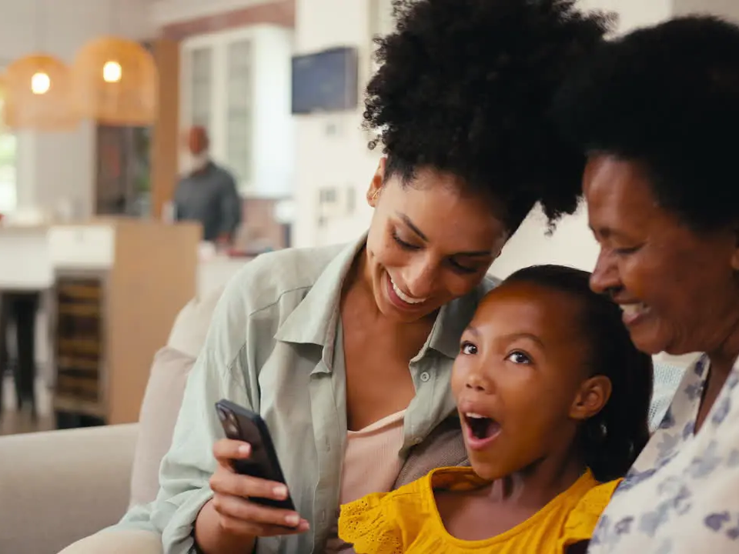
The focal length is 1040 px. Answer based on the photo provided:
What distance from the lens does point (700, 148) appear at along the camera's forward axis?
35.5 inches

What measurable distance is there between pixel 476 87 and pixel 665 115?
0.38 metres

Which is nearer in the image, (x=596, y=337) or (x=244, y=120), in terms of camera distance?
(x=596, y=337)

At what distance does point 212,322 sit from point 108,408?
3.77m

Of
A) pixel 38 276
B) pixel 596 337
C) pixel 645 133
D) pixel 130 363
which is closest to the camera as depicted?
pixel 645 133

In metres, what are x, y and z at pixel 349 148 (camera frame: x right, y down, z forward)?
(-0.09, -0.57, 4.62)

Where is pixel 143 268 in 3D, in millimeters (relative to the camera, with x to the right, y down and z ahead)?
(-1145, -45, 5285)

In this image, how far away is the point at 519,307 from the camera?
1.25m

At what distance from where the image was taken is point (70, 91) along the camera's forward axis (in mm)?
5824

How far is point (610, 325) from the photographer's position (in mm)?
1256

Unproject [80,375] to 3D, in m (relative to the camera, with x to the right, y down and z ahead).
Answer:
(-1.49, 0.51, 5.36)

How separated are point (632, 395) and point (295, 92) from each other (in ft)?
12.1

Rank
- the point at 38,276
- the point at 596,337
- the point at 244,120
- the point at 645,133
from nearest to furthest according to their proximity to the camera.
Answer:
the point at 645,133 → the point at 596,337 → the point at 38,276 → the point at 244,120

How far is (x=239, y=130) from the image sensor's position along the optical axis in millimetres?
8329

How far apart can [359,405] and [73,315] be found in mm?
4181

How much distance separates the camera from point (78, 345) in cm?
534

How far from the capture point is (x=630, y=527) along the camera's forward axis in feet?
2.97

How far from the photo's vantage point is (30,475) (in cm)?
181

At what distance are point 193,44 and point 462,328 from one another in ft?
24.5

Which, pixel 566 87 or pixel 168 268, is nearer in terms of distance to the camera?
pixel 566 87

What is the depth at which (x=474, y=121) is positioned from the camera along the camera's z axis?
49.0 inches

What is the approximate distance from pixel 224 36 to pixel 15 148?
1870 millimetres

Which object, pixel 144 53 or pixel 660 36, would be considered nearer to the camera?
pixel 660 36
